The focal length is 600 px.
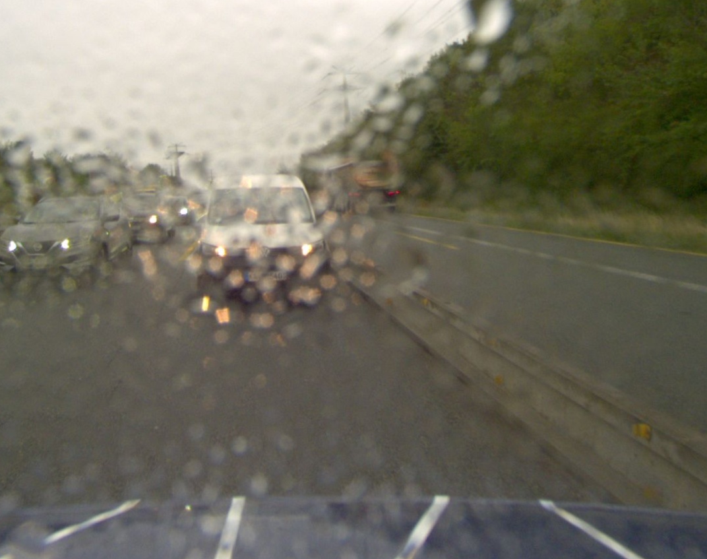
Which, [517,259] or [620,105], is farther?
[620,105]

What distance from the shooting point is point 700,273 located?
11497mm

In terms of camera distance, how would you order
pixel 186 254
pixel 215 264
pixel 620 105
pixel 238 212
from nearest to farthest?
pixel 215 264, pixel 238 212, pixel 186 254, pixel 620 105

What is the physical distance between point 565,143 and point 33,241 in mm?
20714

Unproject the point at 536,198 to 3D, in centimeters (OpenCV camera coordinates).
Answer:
(732, -352, 2694)

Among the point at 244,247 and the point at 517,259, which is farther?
the point at 517,259

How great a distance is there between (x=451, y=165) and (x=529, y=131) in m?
8.45

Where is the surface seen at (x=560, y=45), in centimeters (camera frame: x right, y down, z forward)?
(940, -1106, 2938)

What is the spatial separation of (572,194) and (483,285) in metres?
15.6

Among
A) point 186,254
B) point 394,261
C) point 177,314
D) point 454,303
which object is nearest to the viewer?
point 177,314

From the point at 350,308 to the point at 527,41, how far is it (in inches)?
1497

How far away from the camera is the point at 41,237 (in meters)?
9.17

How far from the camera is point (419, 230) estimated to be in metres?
21.9

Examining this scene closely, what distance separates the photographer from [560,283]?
10699mm

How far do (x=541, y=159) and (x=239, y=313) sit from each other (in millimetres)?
21093

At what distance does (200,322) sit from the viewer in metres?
7.61

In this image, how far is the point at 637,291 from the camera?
981 cm

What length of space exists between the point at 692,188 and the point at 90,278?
15.5 m

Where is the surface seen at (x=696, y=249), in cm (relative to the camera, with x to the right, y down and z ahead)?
(678, -74, 1396)

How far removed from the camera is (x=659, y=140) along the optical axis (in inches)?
748

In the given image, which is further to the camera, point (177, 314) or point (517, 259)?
point (517, 259)

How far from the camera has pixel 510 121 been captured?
30745 mm

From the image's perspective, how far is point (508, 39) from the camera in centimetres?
4060
